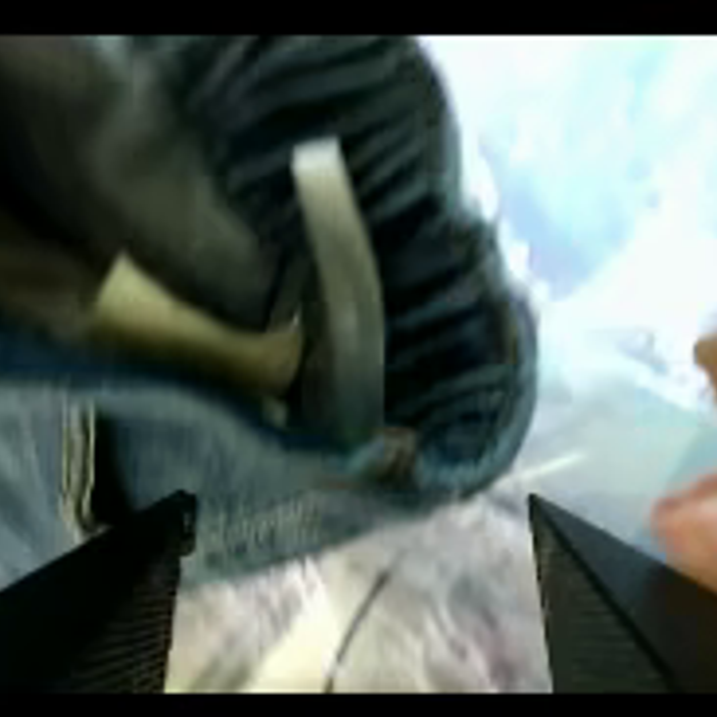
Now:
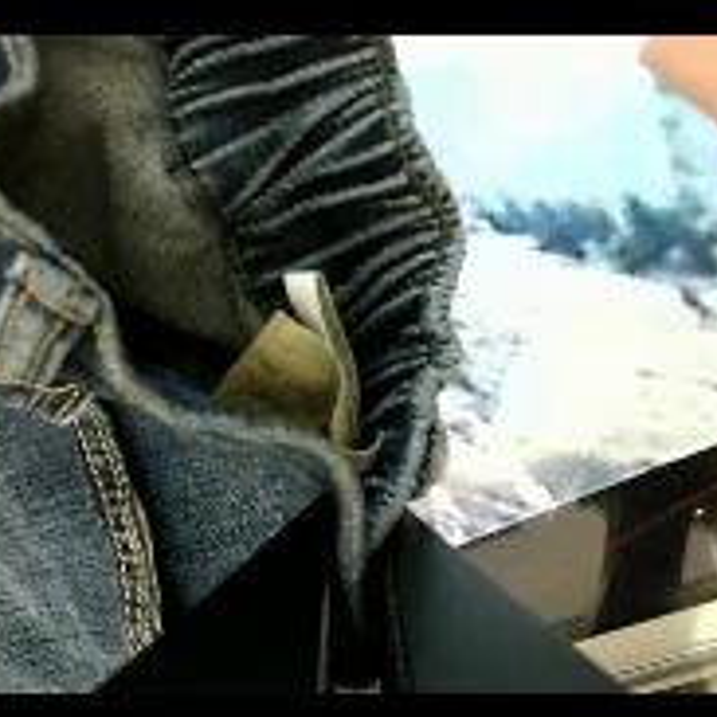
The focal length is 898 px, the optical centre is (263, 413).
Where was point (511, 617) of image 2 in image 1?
on the gripper
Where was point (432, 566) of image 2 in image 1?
on the gripper
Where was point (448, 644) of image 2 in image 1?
on the gripper
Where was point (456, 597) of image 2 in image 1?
on the gripper
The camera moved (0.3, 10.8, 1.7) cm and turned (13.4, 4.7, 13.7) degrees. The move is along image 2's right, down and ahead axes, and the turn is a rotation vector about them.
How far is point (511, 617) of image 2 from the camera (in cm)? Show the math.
Same point in image 1: it moves with the camera, so can't triangulate
Estimated depth ≈ 11.5 cm
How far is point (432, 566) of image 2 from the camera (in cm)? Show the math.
Same point in image 1: it moves with the camera, so can't triangulate
Estimated depth ≈ 13.1 cm
